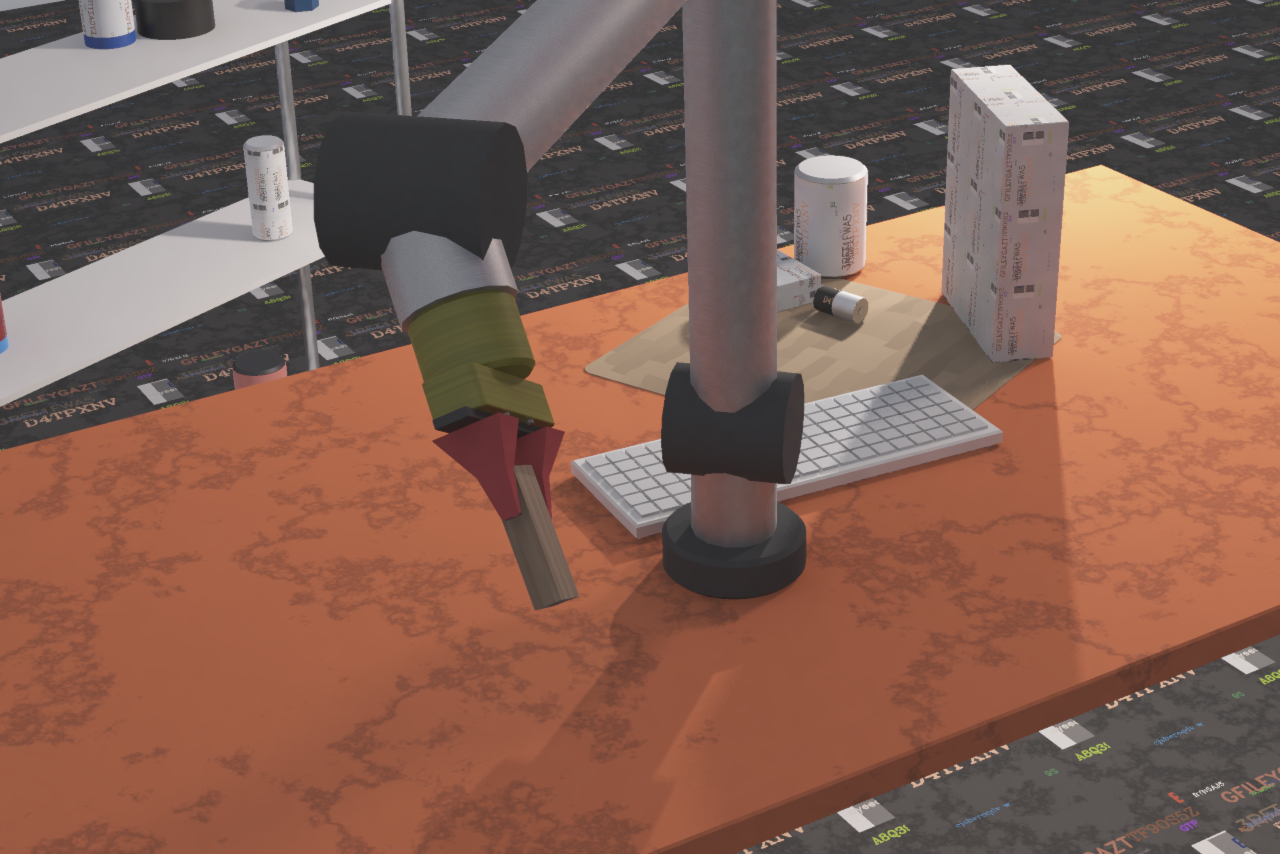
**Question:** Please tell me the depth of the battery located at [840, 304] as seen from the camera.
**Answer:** 7.2 feet

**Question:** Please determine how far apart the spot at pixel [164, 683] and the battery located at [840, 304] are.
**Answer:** 2.7 feet

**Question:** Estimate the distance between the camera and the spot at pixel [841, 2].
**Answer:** 19.8 feet

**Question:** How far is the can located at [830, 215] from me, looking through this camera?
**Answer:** 7.4 feet

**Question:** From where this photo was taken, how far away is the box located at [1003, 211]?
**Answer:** 6.7 feet

